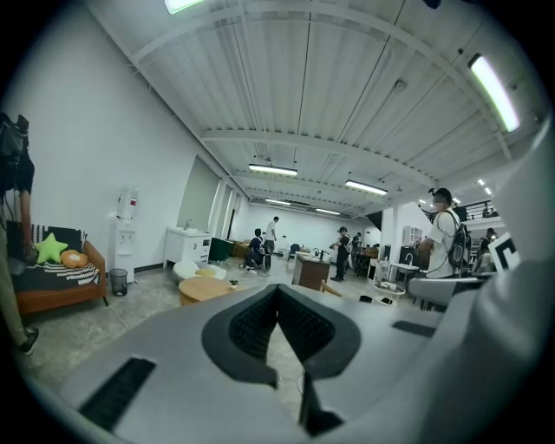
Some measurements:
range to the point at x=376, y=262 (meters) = 3.38
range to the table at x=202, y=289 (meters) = 1.01
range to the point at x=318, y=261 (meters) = 2.12
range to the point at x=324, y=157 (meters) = 2.61
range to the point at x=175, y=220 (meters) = 2.21
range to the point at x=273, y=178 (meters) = 3.90
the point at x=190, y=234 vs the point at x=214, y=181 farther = point at x=214, y=181
